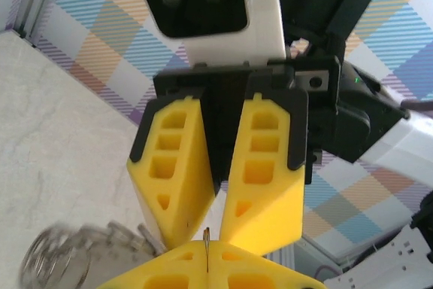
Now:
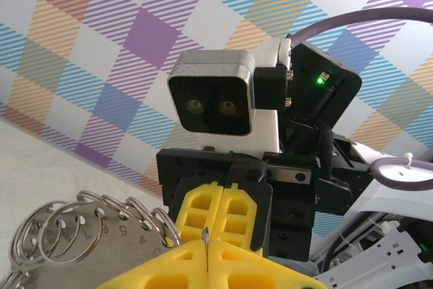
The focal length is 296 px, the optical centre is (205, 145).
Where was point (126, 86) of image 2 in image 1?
hidden
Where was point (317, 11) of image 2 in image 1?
[411, 14]
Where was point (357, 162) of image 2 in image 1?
moved
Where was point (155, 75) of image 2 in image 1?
hidden
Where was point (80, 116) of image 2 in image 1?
[141, 82]
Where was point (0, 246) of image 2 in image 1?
[66, 195]
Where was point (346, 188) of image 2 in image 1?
moved
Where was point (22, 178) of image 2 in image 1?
[86, 135]
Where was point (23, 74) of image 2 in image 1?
[96, 32]
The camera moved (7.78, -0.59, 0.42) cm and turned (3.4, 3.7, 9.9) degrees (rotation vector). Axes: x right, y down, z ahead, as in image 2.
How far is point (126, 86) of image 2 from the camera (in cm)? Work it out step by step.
Match in image 1: hidden, so can't triangulate
Depth ≈ 64.1 cm
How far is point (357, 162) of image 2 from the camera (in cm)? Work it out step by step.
Match in image 1: it moved, so can't triangulate
Depth ≈ 28.6 cm
